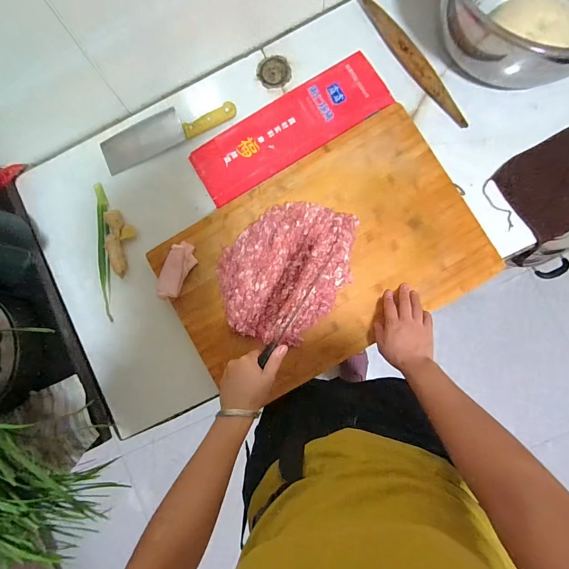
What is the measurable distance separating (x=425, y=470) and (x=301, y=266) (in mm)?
358

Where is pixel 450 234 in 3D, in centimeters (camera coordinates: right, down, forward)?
(29.9, -9.0, 62.2)

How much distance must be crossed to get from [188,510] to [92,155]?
0.688 meters

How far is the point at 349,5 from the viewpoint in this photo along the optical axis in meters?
0.702

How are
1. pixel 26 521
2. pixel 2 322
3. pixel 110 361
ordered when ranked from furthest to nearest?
pixel 110 361 > pixel 2 322 > pixel 26 521

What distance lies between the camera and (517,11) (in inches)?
25.62

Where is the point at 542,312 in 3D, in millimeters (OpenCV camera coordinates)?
(994, 114, 1340)

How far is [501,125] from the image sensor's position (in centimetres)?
69.0

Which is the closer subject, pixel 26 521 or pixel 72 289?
pixel 26 521

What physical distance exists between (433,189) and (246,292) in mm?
394

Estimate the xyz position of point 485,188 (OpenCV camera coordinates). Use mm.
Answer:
(380, -182, 665)

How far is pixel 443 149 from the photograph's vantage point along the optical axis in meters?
0.680

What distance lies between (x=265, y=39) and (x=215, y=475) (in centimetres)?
81.5

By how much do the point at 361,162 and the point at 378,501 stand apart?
1.795 feet

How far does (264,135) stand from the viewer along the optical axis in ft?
2.219

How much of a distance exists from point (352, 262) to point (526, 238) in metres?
0.328

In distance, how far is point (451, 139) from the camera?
2.236 feet

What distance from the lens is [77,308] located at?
64.0 centimetres

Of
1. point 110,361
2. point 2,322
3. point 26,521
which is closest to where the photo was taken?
point 26,521

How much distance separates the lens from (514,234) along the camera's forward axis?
2.145 ft

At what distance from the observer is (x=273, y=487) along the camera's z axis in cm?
42.3

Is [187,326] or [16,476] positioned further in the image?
[187,326]

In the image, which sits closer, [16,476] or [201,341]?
[16,476]
